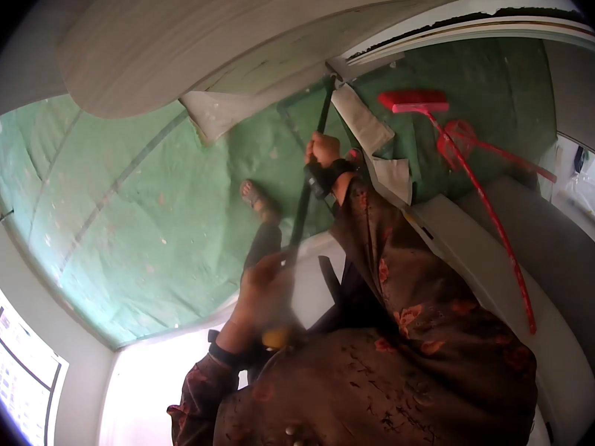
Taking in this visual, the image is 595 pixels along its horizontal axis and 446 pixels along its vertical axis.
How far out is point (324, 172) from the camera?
1.398ft

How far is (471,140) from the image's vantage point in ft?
2.997

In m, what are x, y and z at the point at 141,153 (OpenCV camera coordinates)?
(-0.729, -0.324, 0.848)

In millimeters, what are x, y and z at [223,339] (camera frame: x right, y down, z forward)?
(-104, 162, 279)

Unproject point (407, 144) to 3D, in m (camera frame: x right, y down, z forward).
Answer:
(0.505, -0.365, 0.931)

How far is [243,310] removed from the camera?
29.4cm

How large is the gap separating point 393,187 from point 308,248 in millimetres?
493

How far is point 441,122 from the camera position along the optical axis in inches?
33.63

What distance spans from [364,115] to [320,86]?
22.8 cm

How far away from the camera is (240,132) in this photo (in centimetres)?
85.6

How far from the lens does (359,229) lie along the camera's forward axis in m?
0.344

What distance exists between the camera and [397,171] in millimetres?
973

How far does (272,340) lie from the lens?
0.305 m

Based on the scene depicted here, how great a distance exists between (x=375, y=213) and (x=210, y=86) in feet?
0.977

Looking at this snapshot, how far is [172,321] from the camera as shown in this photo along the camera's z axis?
5.009ft

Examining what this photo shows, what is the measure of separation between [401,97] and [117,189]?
4.641 ft
